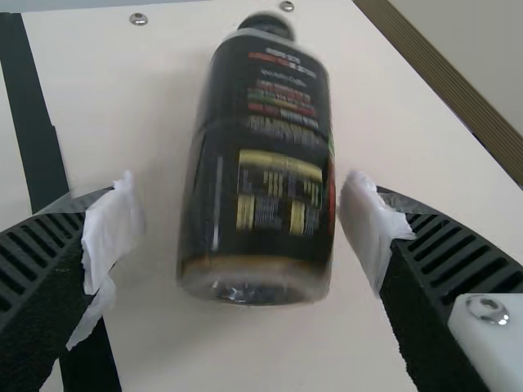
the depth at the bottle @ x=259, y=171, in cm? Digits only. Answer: 10.6
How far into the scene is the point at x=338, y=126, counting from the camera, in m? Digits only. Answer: 0.235
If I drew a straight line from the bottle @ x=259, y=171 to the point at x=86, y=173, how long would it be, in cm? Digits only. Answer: 11.8
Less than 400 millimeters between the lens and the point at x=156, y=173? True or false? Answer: true
